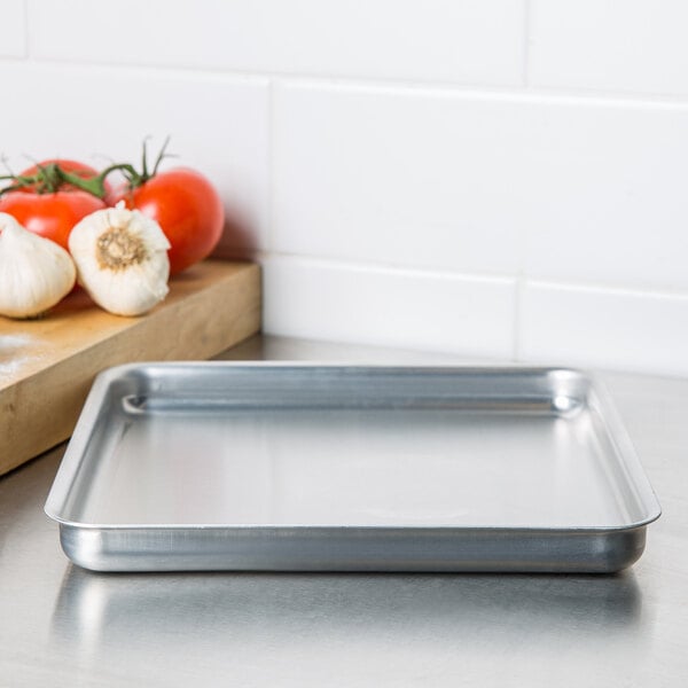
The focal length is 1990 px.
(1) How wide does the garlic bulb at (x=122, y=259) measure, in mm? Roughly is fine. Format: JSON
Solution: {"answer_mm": 61}
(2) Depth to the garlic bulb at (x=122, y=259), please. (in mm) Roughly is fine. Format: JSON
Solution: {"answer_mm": 1073}
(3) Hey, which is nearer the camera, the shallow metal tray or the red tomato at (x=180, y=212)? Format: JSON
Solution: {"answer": "shallow metal tray"}
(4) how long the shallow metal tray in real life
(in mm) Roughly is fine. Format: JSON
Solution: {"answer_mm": 284}
